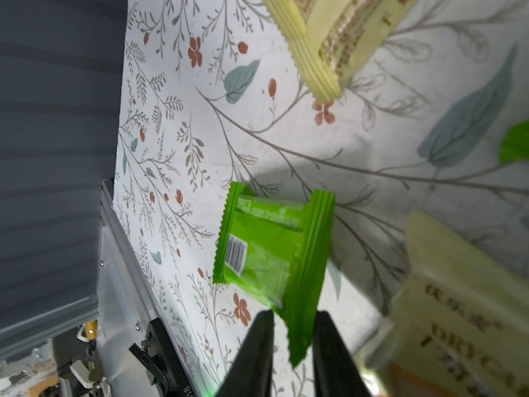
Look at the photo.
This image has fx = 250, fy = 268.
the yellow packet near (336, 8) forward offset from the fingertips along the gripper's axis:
3 cm
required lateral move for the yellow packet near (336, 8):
Right
